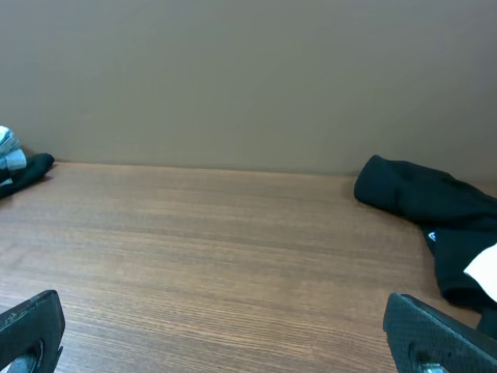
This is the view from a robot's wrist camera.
The axial distance from the jaws to the black garment at (463, 217) is 276 mm.
In this image, the black garment at (463, 217) sits on the gripper's right.
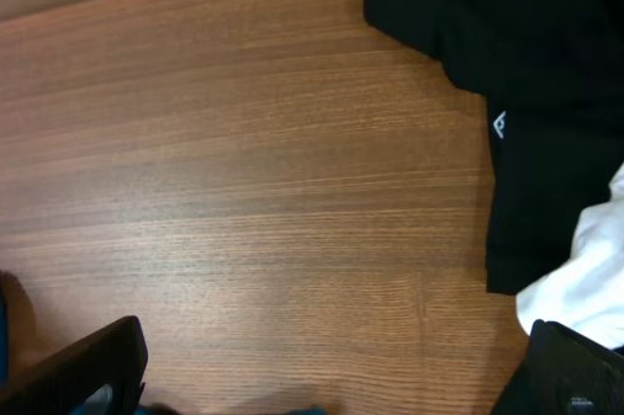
The axial distance from the jaws to the black garment at (553, 40) is 190 mm.
In this image, the black garment at (553, 40) sits on the gripper's right.
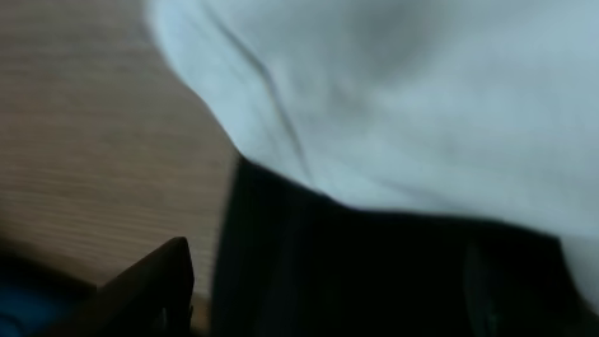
The axial distance from the jaws to the black garment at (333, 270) is 24 mm.
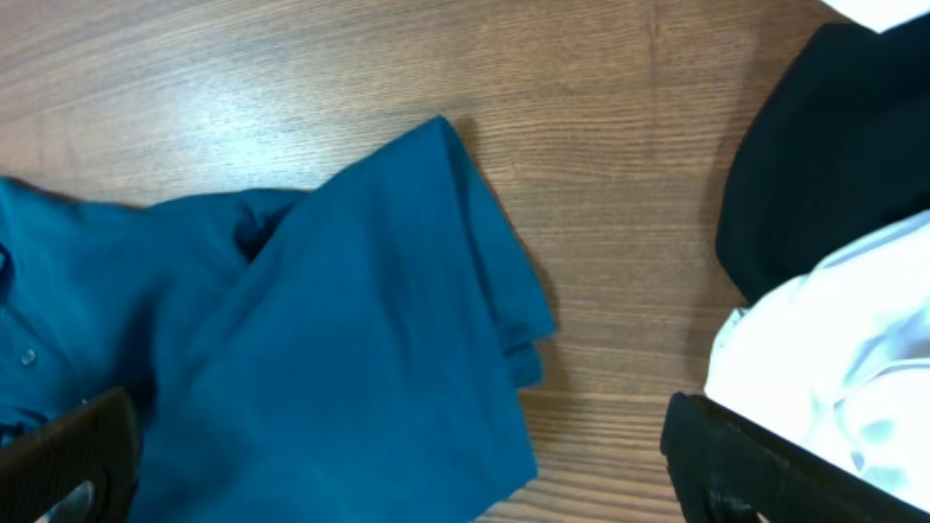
The axial distance from the jaws to the black garment at (848, 154) is 147 mm.
